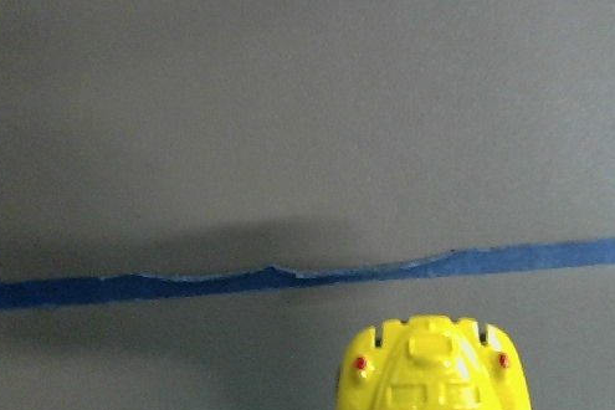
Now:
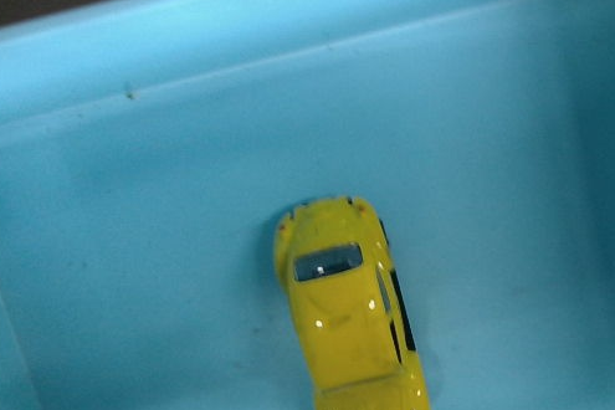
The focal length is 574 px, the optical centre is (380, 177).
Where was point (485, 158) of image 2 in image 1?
out of view
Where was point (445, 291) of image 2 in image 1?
out of view
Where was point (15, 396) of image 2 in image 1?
out of view
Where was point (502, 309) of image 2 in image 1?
out of view
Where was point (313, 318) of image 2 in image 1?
out of view
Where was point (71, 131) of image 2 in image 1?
out of view
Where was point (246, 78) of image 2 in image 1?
out of view
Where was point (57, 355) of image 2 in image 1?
out of view
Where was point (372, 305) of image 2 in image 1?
out of view
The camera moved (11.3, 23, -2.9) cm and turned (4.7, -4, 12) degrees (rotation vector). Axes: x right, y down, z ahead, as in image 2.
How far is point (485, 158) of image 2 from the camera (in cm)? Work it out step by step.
Match in image 1: out of view, so can't triangulate
Depth by eye ≈ 24.8 cm
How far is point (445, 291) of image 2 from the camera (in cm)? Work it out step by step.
Match in image 1: out of view, so can't triangulate
Depth by eye ≈ 25.5 cm
